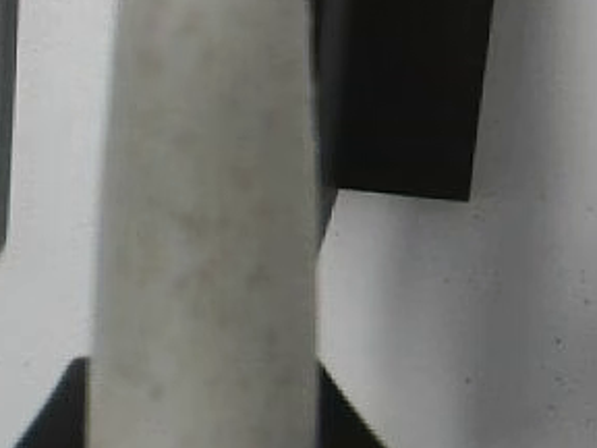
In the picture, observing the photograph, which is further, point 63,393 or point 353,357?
point 353,357

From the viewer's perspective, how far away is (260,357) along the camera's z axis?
3.05 inches

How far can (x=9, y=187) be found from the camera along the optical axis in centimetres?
24.7

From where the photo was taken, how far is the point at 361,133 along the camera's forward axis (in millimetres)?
232

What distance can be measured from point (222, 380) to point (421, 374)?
0.175 meters

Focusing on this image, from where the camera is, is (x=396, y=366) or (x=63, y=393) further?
(x=396, y=366)

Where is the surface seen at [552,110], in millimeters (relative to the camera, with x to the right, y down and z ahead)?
(56, -25, 231)

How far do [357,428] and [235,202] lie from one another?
3.4 centimetres

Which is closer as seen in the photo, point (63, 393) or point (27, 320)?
point (63, 393)

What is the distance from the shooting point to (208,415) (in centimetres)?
7.6

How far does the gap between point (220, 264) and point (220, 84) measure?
0.014m

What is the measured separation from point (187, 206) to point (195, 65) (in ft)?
0.035

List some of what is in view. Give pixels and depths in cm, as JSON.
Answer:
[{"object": "pale speckled handle", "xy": [204, 270], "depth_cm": 7.6}]

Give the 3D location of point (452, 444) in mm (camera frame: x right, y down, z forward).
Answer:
(37, 53, 249)

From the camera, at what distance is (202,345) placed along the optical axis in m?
0.076

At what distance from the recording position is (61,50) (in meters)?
0.239

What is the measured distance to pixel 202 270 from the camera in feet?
0.249

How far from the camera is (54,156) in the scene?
244 mm
